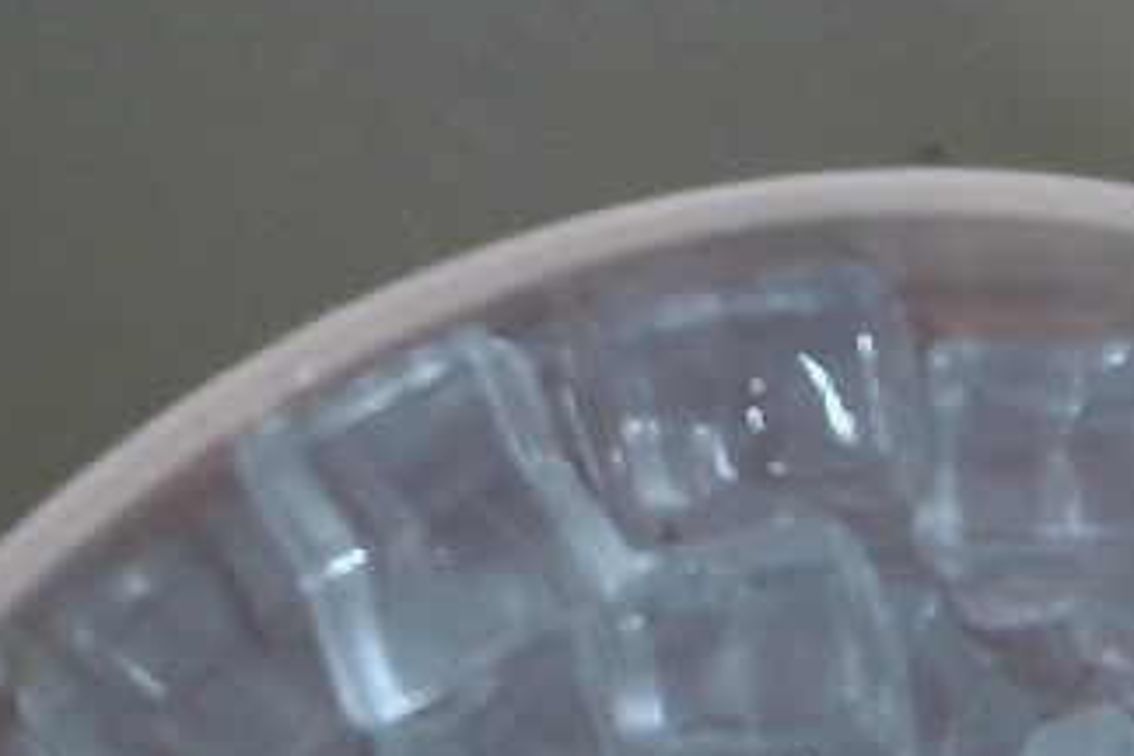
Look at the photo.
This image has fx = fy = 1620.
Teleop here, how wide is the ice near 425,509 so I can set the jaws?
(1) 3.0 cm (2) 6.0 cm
1
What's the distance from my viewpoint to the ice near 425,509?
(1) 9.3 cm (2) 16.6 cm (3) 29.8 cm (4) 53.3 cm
2
